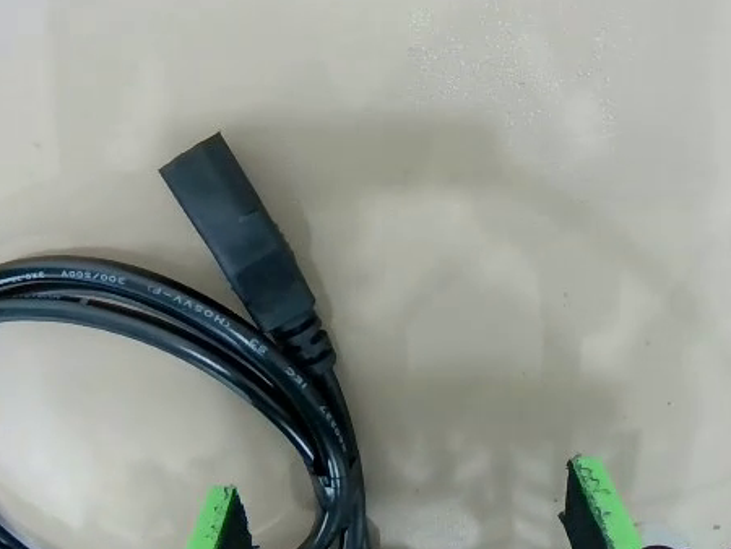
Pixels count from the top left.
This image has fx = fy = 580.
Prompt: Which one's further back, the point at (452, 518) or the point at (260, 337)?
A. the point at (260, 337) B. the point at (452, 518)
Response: B. the point at (452, 518)

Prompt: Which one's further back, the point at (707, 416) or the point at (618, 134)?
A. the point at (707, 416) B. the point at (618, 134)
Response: A. the point at (707, 416)

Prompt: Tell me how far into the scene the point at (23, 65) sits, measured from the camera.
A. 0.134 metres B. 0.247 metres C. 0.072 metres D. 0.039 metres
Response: A. 0.134 metres

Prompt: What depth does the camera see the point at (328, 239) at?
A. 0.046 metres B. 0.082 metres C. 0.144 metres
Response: C. 0.144 metres

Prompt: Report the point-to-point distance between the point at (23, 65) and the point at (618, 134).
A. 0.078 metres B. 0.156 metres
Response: B. 0.156 metres

